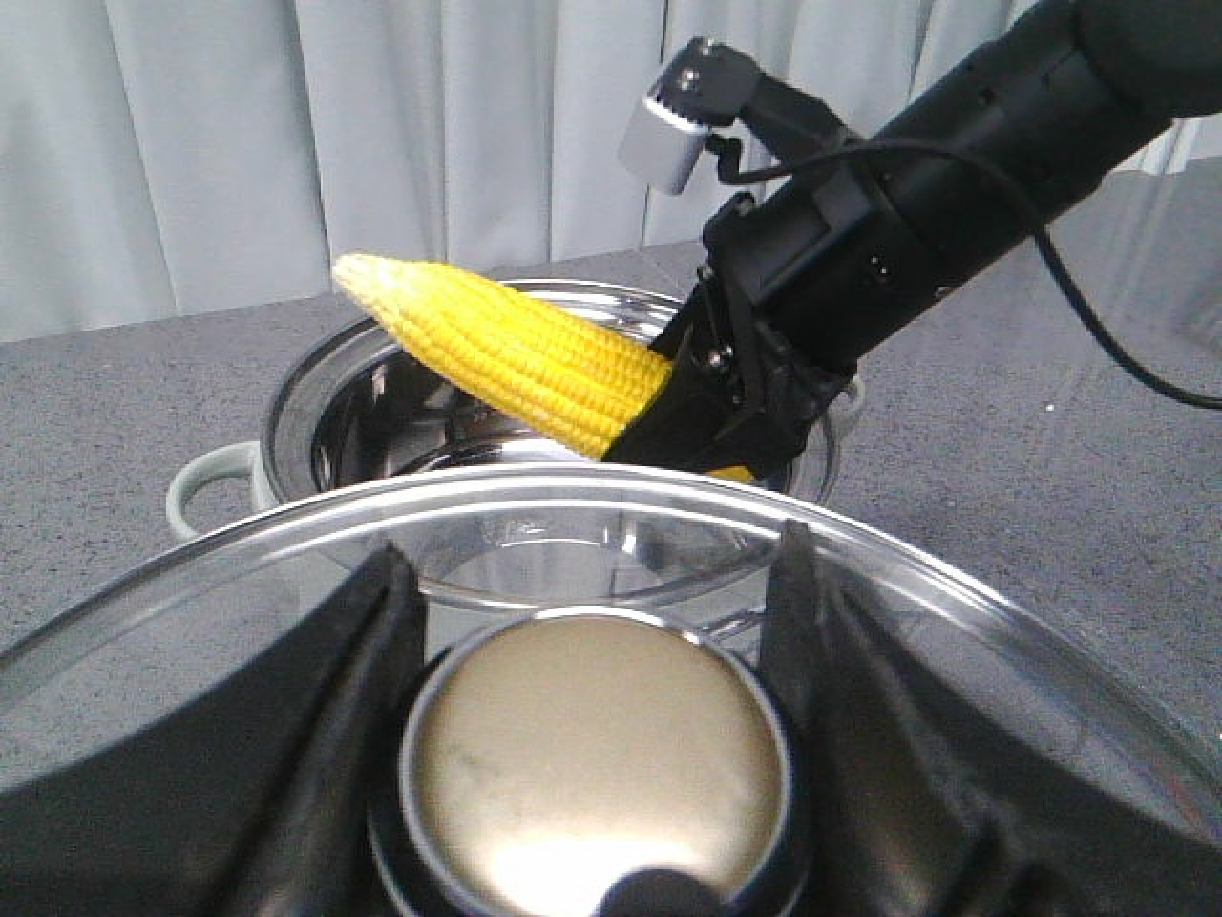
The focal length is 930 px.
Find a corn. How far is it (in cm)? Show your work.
Position in the image: (548, 367)
Edges: (337, 262), (639, 413)
Apparent size = sqrt((639 - 337)^2 + (413 - 262)^2) = 338 px
Physical size: about 14.1 cm
Distance from the camera = focal length * physical size / apparent size = 930 * 14.1 / 338 = 38.8 cm
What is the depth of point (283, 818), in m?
0.072
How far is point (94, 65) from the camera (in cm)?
59.4
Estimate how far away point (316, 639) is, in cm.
9.2
